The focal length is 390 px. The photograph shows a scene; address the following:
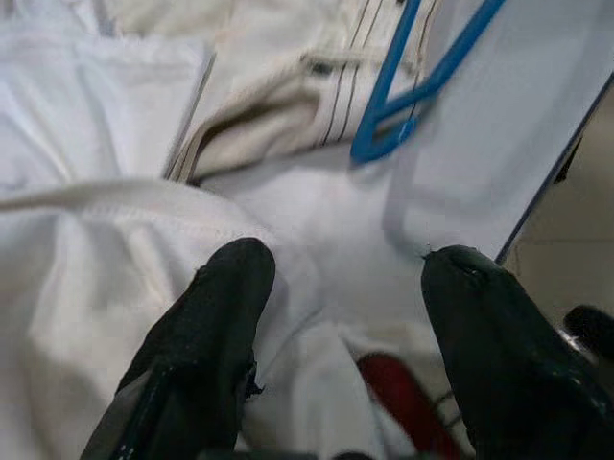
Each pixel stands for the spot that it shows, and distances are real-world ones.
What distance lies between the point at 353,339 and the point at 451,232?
5.8cm

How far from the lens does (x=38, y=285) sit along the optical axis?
0.097m

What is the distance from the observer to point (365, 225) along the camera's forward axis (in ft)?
0.488

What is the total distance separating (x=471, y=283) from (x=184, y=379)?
0.056 meters

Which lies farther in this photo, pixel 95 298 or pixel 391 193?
pixel 391 193

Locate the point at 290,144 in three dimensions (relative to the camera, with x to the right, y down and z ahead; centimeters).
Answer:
(-0.7, -3.4, 15.7)

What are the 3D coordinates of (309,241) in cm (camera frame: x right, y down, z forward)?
(0.0, 0.4, 14.8)

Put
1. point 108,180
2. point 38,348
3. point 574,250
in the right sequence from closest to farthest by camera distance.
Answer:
1. point 38,348
2. point 108,180
3. point 574,250

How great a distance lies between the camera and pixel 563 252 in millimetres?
852

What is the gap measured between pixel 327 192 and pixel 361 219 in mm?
18

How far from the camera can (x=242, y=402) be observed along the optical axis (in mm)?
78

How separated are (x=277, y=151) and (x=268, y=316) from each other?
7.6 cm

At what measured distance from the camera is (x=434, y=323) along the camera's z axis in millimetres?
94

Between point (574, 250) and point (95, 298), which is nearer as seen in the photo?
point (95, 298)

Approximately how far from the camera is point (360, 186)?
155mm

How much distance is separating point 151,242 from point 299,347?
52 millimetres

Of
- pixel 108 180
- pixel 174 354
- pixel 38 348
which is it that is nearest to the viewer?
pixel 174 354

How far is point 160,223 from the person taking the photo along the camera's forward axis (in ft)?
0.391

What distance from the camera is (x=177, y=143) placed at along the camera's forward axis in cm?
14.8

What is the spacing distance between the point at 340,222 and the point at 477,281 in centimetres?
7.6

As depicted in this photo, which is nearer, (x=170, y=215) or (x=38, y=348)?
(x=38, y=348)

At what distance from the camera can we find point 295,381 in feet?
0.334

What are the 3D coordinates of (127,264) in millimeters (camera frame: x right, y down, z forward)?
(-50, 9, 109)
